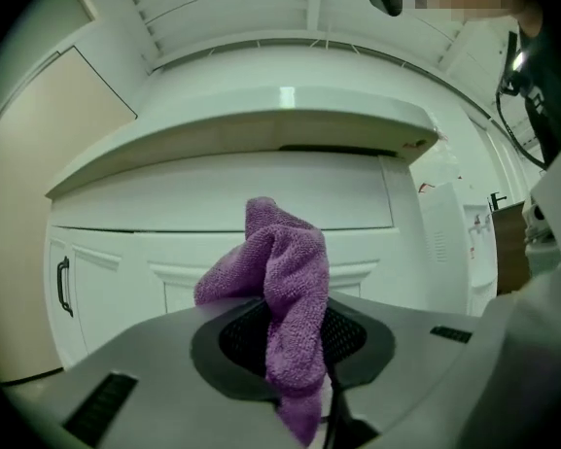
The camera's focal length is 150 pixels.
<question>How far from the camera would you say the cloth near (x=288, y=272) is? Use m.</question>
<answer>0.074 meters</answer>
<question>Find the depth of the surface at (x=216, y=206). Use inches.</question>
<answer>5.6 inches</answer>
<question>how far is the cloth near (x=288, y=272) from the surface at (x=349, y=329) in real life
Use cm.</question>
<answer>4.1 centimeters</answer>
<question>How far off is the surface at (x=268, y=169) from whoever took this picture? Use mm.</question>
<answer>151 millimeters</answer>
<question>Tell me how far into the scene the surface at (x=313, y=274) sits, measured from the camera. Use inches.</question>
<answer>2.9 inches</answer>
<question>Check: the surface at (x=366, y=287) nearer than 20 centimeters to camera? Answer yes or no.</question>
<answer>yes</answer>
